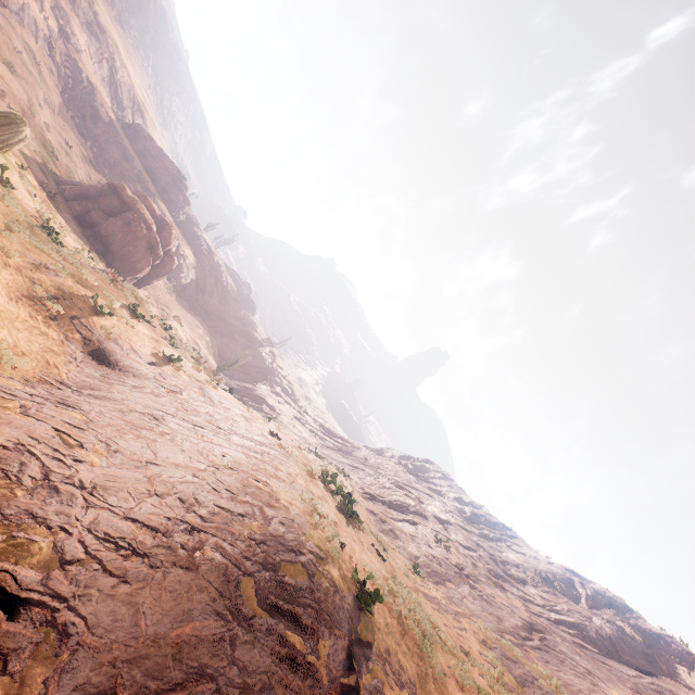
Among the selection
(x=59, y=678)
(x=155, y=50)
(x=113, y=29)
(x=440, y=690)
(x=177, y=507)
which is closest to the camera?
(x=59, y=678)

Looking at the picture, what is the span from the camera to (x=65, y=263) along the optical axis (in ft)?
40.5

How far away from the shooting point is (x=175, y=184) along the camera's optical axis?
5191 cm

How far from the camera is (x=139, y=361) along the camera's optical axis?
11172mm

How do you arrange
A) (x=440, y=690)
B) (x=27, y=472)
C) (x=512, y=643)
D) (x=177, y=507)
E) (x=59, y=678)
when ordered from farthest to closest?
(x=512, y=643) > (x=440, y=690) > (x=177, y=507) > (x=27, y=472) > (x=59, y=678)

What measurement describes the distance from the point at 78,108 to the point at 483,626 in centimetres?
5855

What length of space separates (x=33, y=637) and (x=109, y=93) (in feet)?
220

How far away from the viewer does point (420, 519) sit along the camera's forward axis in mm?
26609

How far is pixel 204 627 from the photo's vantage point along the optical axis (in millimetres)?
4188

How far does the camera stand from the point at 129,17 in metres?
64.4

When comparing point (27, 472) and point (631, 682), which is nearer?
point (27, 472)

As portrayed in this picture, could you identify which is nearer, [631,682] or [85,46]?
[631,682]

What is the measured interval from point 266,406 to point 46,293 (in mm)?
32247

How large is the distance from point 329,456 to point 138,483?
102 ft

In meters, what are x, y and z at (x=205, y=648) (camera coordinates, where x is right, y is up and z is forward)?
(-1.64, -3.49, 4.03)

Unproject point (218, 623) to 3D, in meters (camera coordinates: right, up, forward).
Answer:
(-1.60, -3.44, 4.32)

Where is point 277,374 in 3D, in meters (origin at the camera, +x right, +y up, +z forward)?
(-11.32, -4.30, 56.16)

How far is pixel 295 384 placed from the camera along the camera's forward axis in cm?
6494

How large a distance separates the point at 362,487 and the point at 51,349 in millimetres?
23151

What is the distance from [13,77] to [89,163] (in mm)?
13868

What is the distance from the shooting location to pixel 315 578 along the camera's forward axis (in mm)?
5867

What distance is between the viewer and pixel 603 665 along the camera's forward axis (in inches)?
711
